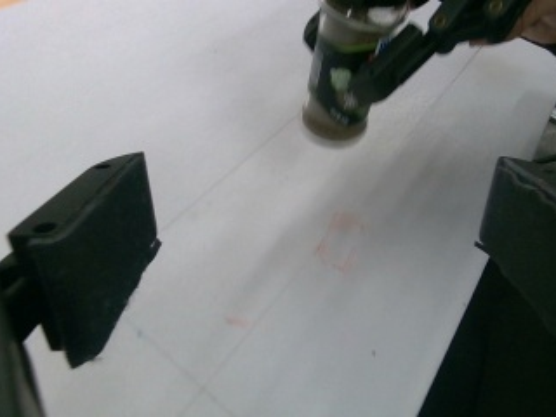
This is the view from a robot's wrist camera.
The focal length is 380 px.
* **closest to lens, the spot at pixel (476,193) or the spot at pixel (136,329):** The spot at pixel (136,329)
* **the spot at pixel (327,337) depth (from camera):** 238 millimeters
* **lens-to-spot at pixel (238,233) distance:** 273 millimeters
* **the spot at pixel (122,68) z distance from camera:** 356 millimeters
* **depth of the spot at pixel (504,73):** 435 millimeters
